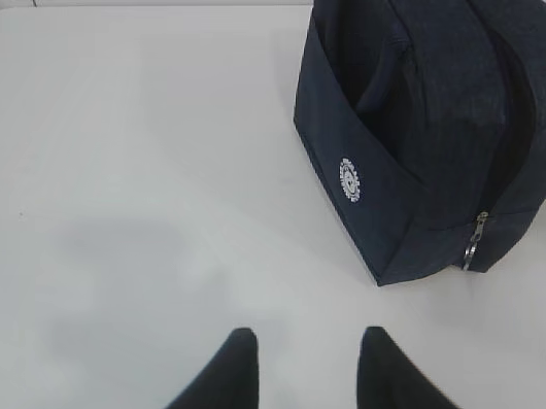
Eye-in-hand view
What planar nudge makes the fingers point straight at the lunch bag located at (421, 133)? 0.060 m to the right and 0.029 m up.
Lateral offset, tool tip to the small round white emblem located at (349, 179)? 0.031 m to the right or so.
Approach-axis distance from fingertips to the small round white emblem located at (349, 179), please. That'd be 0.253 m.
